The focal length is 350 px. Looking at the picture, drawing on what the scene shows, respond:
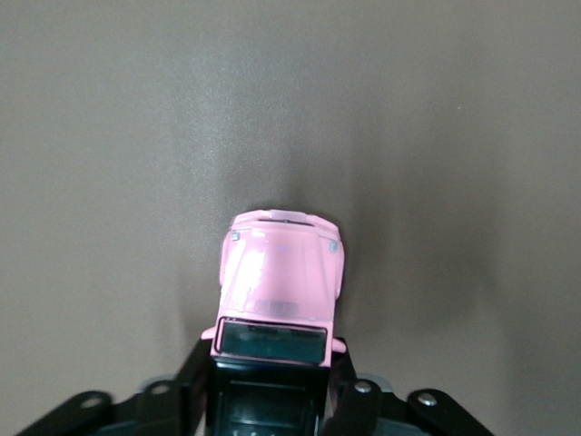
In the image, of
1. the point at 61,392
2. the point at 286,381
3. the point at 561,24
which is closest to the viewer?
the point at 286,381

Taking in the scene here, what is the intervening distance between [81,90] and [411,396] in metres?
0.185

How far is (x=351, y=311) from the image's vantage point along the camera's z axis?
6.65 inches

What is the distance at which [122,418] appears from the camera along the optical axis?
0.351 ft

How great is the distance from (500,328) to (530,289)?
23 millimetres

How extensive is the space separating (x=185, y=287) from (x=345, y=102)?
0.114 m

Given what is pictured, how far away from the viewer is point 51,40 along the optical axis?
15.9 cm

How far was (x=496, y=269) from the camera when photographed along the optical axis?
16.4 cm

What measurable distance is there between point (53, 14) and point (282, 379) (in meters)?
0.186

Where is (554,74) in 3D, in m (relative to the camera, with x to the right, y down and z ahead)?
(0.116, -0.066, 0.155)

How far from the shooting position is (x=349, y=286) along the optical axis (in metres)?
0.168

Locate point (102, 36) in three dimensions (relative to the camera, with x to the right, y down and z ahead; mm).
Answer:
(-87, -84, 158)

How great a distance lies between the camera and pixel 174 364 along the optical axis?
0.174 m

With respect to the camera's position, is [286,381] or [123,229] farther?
[123,229]

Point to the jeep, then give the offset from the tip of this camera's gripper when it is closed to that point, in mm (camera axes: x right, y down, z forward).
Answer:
[279, 276], offset (5, -41, -25)

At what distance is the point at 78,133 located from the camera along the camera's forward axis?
0.534ft

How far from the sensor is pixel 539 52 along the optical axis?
0.505 ft

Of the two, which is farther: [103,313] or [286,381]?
[103,313]
